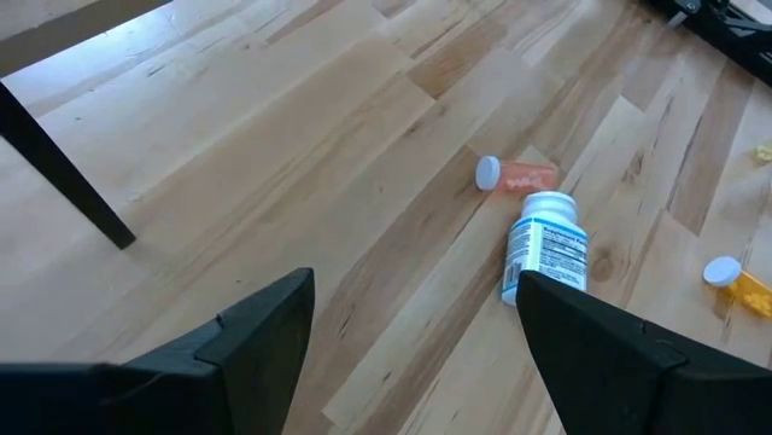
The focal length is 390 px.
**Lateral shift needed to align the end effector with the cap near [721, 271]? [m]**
Right by 0.27m.

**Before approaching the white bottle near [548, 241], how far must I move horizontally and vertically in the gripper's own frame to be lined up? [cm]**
Right by 10cm, then down by 5cm.

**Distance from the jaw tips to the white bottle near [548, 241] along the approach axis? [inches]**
About 6in.

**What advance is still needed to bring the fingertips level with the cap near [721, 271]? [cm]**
About 20cm.

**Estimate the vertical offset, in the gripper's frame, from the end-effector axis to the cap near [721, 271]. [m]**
Down by 0.10m.

